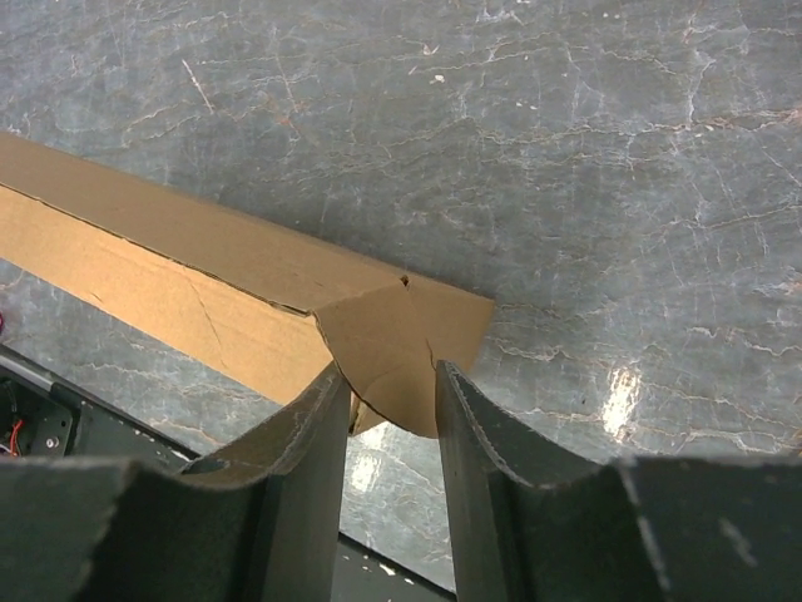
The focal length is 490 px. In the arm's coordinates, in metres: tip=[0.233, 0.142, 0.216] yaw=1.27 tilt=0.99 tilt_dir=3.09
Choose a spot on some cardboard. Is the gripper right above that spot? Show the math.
Cardboard: pixel (263, 301)
Going straight down, the gripper lands at: (425, 365)
Error right in the image ~ -0.051 m
Error up in the image ~ 0.023 m
Image right, in the arm's axes = (cos(yaw), sin(yaw)) = (cos(1.27), sin(1.27)) = (0.296, 0.955)
Image up, in the arm's axes = (-sin(yaw), cos(yaw)) = (-0.955, 0.296)
Move = error right * image right + error up * image up = -0.051 * (0.296, 0.955) + 0.023 * (-0.955, 0.296) = (-0.037, -0.042) m
Target = tip + move = (0.233, 0.142) + (-0.037, -0.042) = (0.196, 0.100) m
Distance to move = sqrt((-0.037)**2 + (-0.042)**2) = 0.056 m
Lined up (within 0.02 m)? 0.056 >= 0.02, so no
